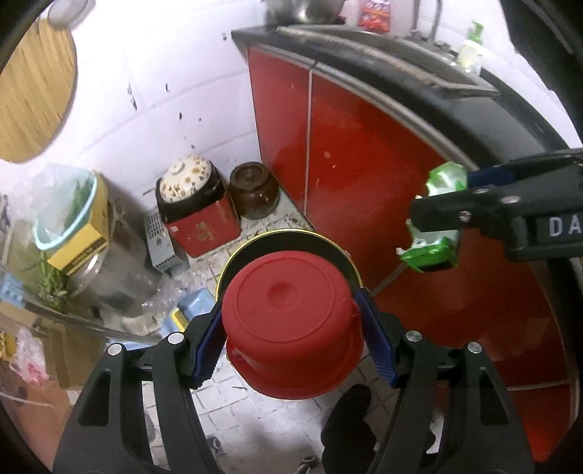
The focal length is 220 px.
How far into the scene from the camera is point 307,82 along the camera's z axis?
41.5cm

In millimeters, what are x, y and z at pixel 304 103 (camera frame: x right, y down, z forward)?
(29, -325, 475)

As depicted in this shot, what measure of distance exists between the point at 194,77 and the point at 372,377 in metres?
1.238

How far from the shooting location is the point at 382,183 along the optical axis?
39.5cm

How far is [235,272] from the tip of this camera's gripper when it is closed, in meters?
0.290

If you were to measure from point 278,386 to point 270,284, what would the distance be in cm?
4.5

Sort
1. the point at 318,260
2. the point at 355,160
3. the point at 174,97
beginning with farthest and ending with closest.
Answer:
the point at 174,97
the point at 355,160
the point at 318,260

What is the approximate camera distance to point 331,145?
483 millimetres

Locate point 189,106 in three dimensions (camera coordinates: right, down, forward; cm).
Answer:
(-37.1, -47.1, 64.8)

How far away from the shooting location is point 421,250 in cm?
11.1

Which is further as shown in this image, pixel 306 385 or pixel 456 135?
pixel 456 135

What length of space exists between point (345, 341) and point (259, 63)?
0.743 meters

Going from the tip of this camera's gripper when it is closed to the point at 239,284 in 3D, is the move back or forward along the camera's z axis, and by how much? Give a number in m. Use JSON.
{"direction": "back", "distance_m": 0.046}

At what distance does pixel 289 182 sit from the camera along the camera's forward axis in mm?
858

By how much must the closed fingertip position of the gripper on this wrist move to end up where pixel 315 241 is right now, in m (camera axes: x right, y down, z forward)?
(0.043, -0.026, 0.282)

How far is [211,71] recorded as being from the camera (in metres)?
0.584

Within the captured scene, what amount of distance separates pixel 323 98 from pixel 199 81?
494 mm

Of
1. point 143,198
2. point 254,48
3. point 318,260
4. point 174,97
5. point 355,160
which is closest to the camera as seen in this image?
point 318,260

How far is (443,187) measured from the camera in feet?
0.362

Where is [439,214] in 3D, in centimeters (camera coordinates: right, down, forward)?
(6.6, -1.0, 8.5)

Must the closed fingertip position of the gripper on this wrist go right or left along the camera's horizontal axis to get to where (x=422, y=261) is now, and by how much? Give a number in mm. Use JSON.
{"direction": "right", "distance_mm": 75}

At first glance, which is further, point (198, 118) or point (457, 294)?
point (198, 118)

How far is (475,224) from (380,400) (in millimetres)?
858

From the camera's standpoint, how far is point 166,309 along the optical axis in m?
0.741

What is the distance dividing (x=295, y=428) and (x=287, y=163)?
0.970m

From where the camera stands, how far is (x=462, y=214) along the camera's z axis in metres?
0.074

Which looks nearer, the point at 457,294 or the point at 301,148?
the point at 457,294
